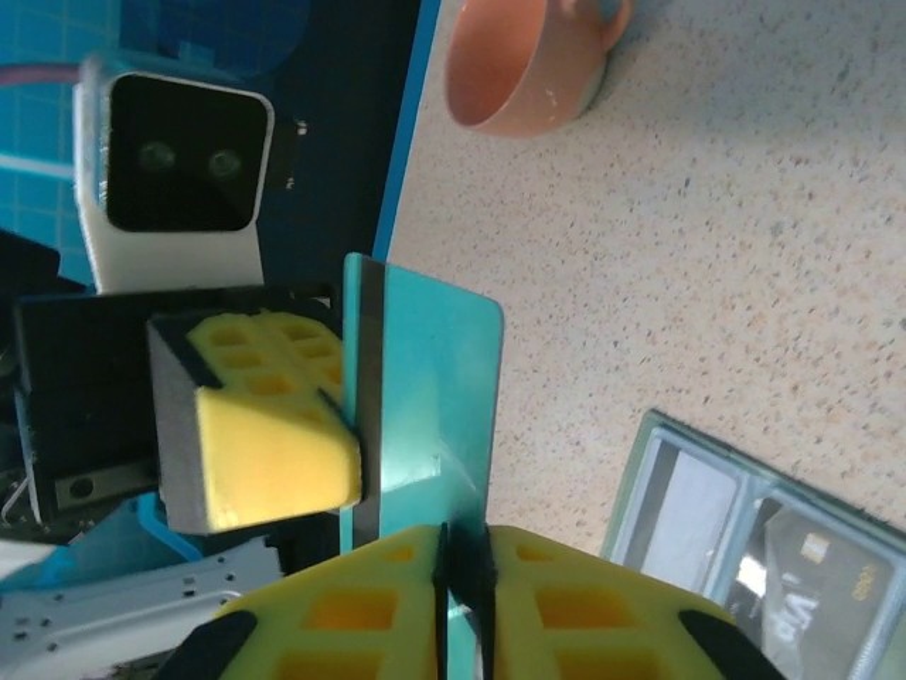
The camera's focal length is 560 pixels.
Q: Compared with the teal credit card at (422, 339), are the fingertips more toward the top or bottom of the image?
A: bottom
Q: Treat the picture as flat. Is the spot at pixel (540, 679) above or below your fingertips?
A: below
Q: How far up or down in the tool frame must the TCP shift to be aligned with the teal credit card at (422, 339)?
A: 0.033 meters up
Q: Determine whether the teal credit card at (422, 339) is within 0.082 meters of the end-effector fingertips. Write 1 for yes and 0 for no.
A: 1
